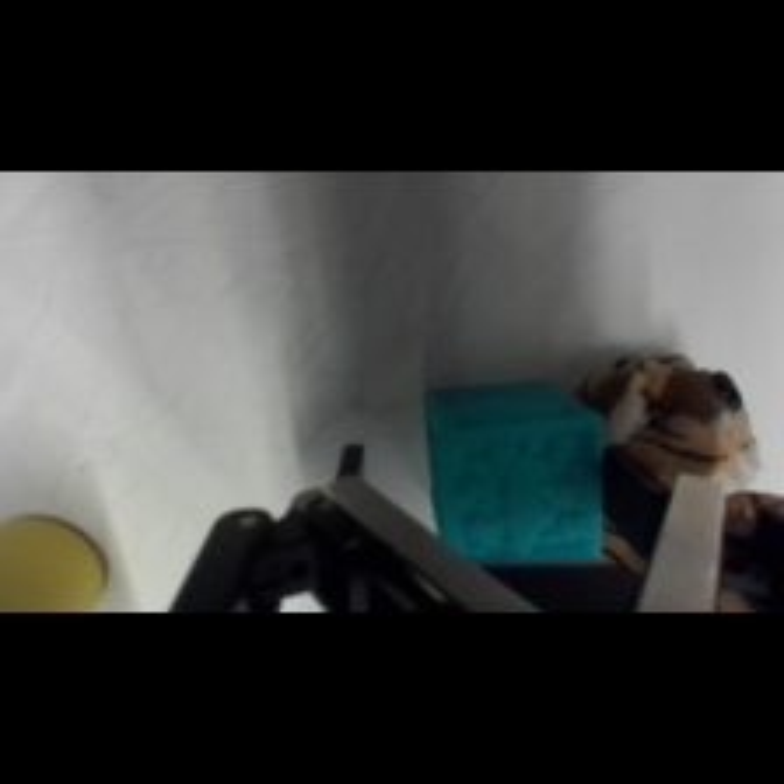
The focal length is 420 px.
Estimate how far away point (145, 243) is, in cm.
16.4
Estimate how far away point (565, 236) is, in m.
0.167
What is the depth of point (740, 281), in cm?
17.2
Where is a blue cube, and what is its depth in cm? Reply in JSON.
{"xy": [516, 470], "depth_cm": 14.1}
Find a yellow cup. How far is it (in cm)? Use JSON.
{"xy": [47, 565], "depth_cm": 17.1}
